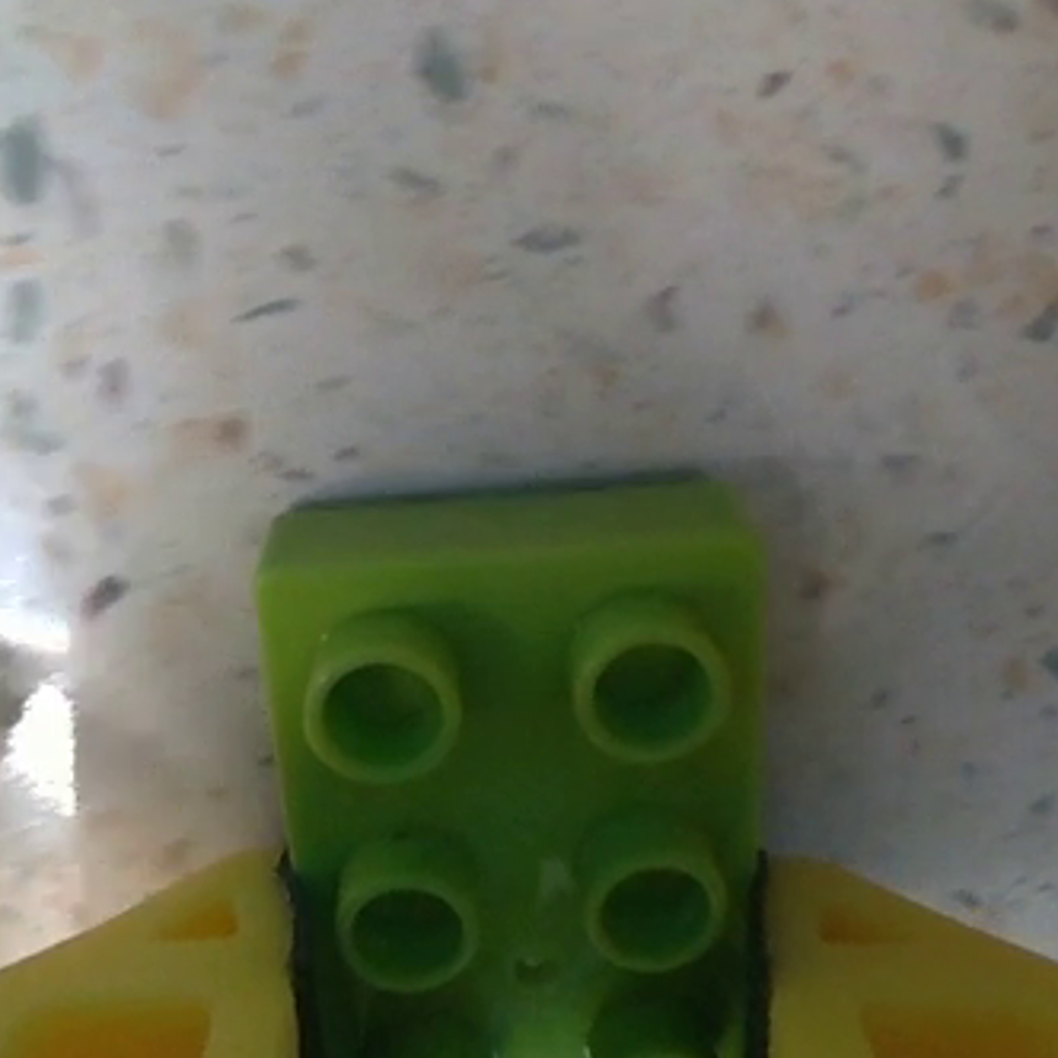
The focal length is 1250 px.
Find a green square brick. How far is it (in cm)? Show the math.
Pixel: (517, 677)
Edges: (295, 864), (757, 845)
Size in pixels = √((757 - 295)² + (864 - 845)²) = 462 px
Real size ≈ 3.1 cm
Distance from the camera = focal length · real size / size in pixels = 1250 · 3.1 / 462 = 8.4 cm
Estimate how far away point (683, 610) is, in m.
0.08
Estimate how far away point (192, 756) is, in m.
0.09
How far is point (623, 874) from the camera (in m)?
0.08
